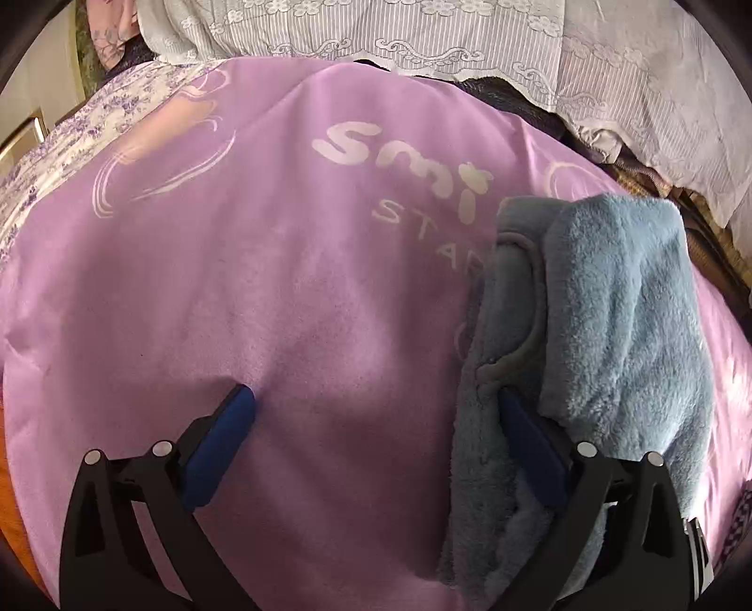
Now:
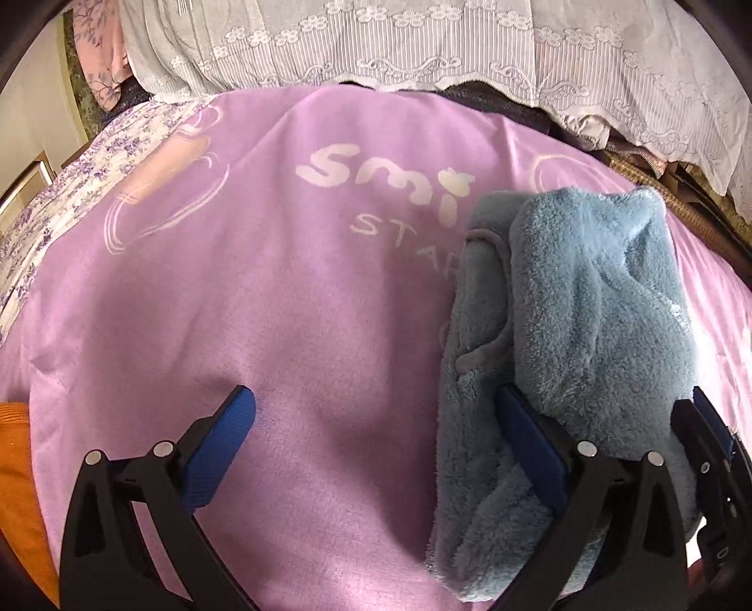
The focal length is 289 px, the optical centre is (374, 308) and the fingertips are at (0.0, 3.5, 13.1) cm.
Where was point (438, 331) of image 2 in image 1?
[455, 335]
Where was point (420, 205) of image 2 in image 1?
[441, 198]
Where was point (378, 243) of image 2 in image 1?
[399, 233]
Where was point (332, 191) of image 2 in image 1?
[351, 171]
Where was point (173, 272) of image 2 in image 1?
[169, 244]
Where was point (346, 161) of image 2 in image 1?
[365, 140]
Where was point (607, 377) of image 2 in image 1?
[629, 404]
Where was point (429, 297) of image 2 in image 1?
[448, 298]
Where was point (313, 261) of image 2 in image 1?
[330, 246]
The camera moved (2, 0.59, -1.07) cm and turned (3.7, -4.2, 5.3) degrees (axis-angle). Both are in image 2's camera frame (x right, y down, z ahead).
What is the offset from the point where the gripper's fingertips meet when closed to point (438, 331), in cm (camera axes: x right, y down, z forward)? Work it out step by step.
Match in image 1: (455, 335)
Lens distortion: small
Without the rotation = (455, 335) rotated by (-3.7, 4.2, -5.3) degrees = (482, 346)
Shift in x = 482 − 438 = 44 px
Pixels from centre = 482 − 374 = 108 px
Depth = (focal length × move right − pixels from centre × move ahead) / shift = (289 × 2 − 108 × (-1.07)) / 44 = (578 − (-115.56)) / 44 = 693.56 / 44 = 15.8 cm
Right of the camera = (x − centre x) × depth / focal length = (438 − 374) × 15.8 / 289 = 3.5 cm
Down from the camera = (y − centre y) × depth / focal length = (331 − 308) × 15.8 / 289 = 1.3 cm
From the fingertips = (right, down, depth) − fingertips = (3.5, 1.3, 15.8) − (0.0, 3.5, 13.1) = (3.5, -2.2, 2.7) cm
If I closed now, would that point be between the fingertips? no
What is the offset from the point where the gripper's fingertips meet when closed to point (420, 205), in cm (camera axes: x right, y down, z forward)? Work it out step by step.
Match in image 1: (441, 198)
Lens distortion: small
Without the rotation = (441, 198) rotated by (-3.7, 4.2, -5.3) degrees = (452, 210)
Shift in x = 452 − 420 = 32 px
Pixels from centre = 452 − 374 = 78 px
Depth = (focal length × move right − pixels from centre × move ahead) / shift = (289 × 2 − 78 × (-1.07)) / 32 = (578 − (-83.46)) / 32 = 661.46 / 32 = 20.7 cm
Right of the camera ≈ 3.5 cm
Down from the camera ≈ -7.7 cm
From the fingertips = (right, down, depth) − fingertips = (3.5, -7.7, 20.7) − (0.0, 3.5, 13.1) = (3.5, -11.2, 7.6) cm
If I closed now, would that point be between the fingertips? no
